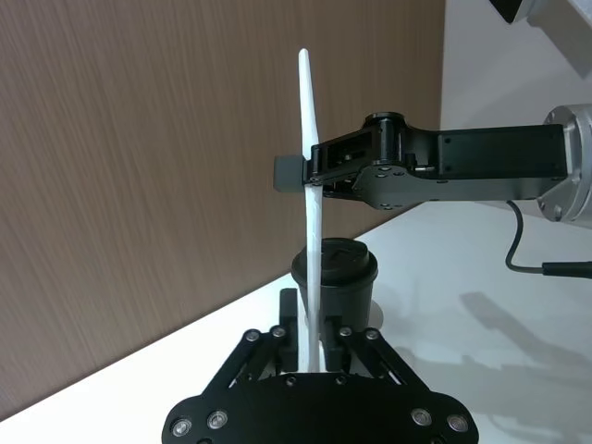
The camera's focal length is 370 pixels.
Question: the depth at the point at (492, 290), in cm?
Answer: 46.6 cm

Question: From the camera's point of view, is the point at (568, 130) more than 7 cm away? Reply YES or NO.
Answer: YES

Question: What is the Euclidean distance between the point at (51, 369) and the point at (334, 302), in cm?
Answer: 30.9 cm

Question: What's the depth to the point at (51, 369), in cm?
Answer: 38.3 cm

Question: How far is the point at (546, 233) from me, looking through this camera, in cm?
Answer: 58.4 cm

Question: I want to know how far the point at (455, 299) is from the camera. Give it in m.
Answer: 0.461 m

